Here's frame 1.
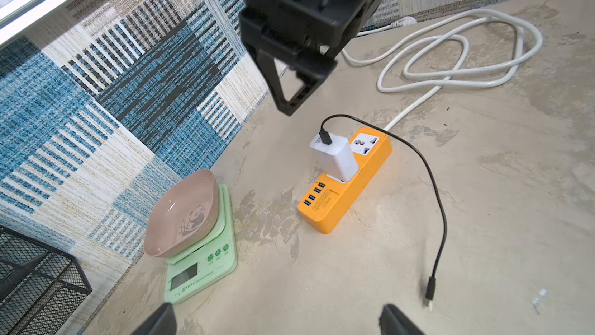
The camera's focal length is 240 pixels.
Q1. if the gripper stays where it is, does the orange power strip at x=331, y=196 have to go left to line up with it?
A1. yes

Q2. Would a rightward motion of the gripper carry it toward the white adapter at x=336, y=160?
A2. yes

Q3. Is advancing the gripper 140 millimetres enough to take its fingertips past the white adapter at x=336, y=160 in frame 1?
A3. no

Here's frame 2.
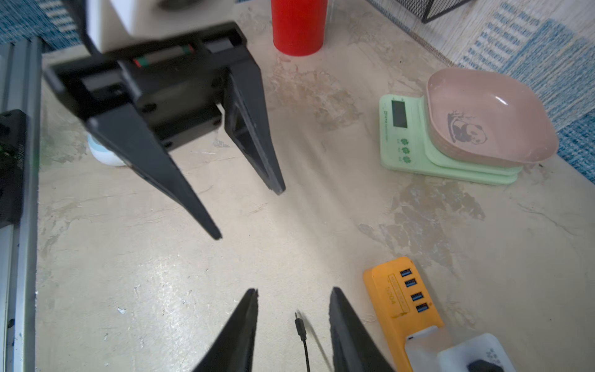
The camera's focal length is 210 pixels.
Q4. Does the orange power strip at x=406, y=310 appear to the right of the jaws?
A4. yes

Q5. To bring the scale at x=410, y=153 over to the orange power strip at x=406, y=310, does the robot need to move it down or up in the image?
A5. down

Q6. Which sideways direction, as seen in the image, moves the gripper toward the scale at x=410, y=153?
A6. right

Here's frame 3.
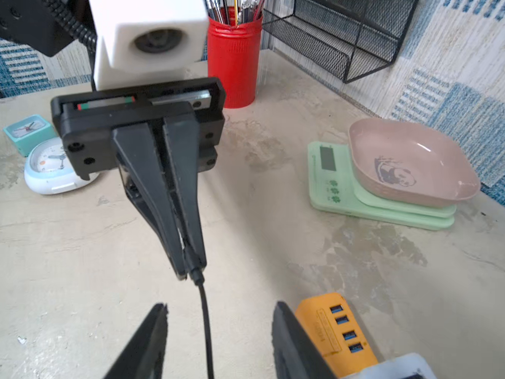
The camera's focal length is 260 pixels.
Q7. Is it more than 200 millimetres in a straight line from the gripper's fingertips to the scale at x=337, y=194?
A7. yes

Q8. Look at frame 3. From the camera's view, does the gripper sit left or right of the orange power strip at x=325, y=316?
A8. left

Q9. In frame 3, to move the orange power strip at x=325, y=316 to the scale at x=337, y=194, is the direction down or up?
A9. up

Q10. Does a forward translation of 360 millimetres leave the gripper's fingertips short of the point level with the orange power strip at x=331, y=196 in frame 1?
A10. no

